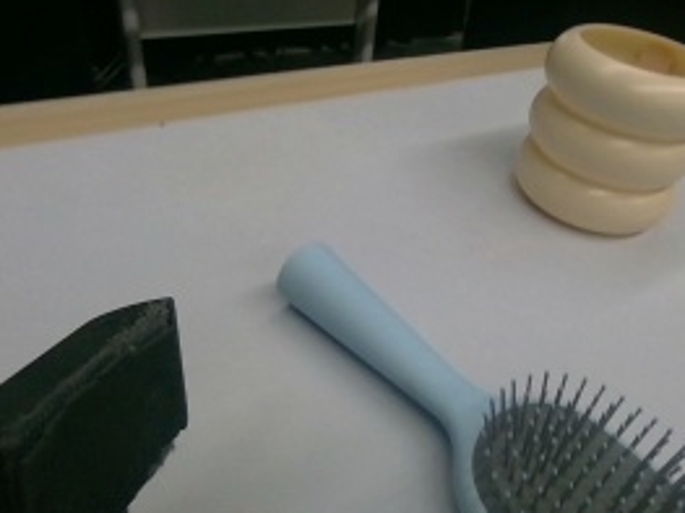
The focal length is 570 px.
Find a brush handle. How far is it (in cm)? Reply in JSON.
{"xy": [321, 287], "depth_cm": 24.2}
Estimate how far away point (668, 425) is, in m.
0.25
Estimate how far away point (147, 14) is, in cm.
149.8
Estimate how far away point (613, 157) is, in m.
0.31
